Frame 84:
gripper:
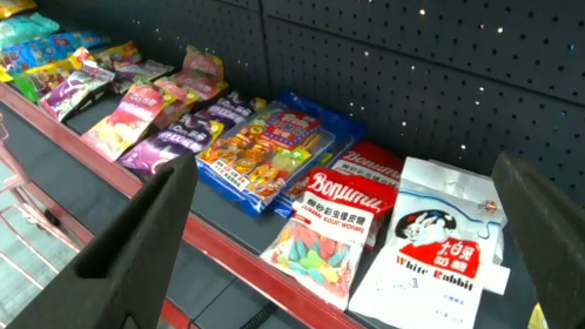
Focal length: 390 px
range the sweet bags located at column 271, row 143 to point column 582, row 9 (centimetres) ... 41.8
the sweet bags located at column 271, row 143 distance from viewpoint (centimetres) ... 61.4
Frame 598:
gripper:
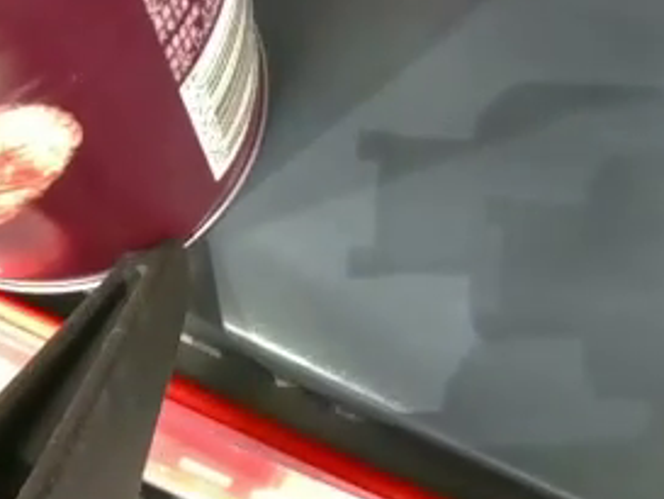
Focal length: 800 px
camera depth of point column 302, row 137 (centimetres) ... 14.3
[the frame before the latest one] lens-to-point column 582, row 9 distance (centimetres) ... 37.9
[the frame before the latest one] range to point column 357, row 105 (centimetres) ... 63.9
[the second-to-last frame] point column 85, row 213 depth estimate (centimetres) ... 107.7
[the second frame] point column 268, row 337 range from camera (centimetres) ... 14.1
